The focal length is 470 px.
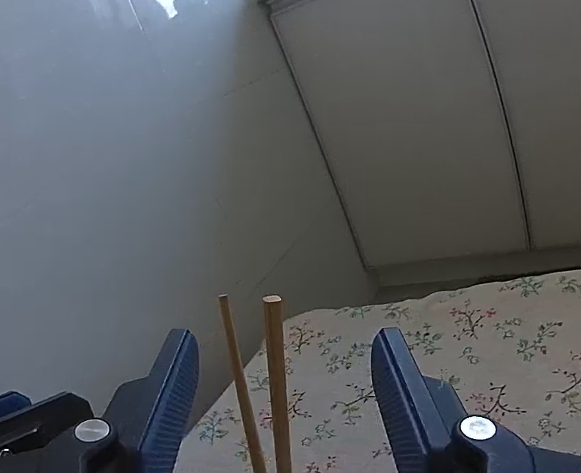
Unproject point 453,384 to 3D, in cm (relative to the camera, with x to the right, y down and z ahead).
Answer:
(14.7, 13.4, 38.5)

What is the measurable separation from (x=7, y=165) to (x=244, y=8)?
0.58 metres

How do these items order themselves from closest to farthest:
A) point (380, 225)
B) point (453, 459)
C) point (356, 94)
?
1. point (453, 459)
2. point (356, 94)
3. point (380, 225)

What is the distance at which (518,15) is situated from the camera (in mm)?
676

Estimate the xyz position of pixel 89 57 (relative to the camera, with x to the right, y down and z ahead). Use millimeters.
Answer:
(-261, -230, 530)

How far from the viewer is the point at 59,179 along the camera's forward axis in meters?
0.49

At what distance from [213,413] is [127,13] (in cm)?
54.7

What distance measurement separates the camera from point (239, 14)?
813mm

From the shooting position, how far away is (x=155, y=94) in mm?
625

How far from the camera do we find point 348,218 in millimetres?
1068

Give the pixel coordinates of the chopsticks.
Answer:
(275, 415)

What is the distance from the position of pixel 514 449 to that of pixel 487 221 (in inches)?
36.38

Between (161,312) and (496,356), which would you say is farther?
(161,312)

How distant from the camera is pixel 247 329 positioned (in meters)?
0.74

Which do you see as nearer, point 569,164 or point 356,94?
point 569,164

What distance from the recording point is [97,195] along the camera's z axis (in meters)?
0.53

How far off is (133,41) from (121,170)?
0.20m

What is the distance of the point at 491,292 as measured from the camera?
46.0 centimetres
